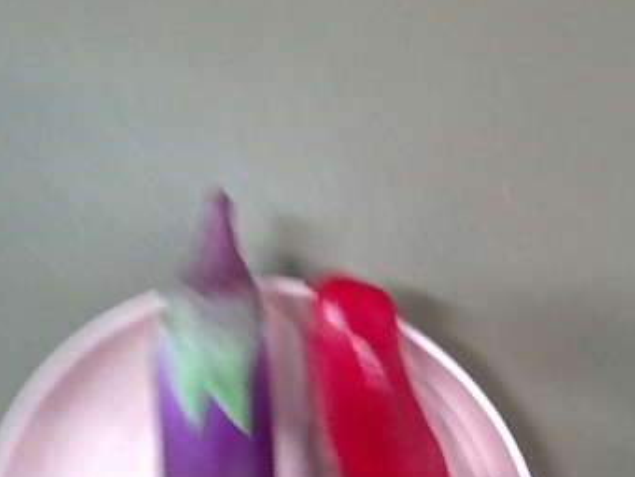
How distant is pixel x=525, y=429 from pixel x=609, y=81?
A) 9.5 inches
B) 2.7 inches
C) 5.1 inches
C
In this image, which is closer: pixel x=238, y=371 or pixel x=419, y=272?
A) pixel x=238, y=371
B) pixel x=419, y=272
A
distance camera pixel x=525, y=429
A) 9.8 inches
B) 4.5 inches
A
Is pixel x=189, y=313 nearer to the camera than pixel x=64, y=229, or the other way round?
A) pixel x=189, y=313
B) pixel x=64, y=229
A
